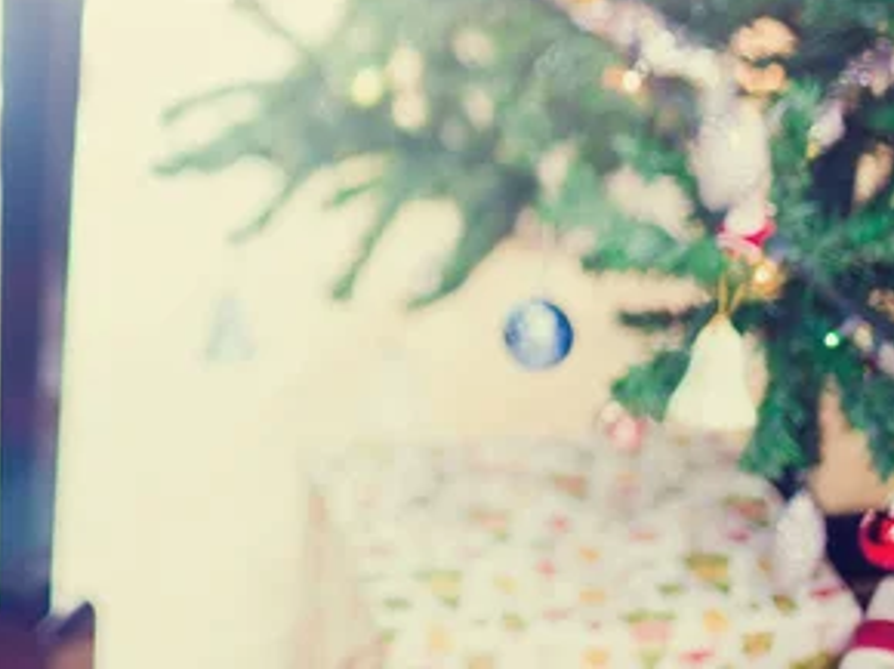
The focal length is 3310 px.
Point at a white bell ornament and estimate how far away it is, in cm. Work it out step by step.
Location: (716, 383)
Endpoints: (710, 433), (722, 316)
Span in pixels = sqrt((722 - 710)^2 + (433 - 316)^2) = 118 px
True span: about 6.9 cm
Distance from the camera = focal length * true span / span in pixels = 3310 * 6.9 / 118 = 193.6 cm
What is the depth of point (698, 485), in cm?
218.4
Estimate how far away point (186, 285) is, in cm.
245.3
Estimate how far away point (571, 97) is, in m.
2.052
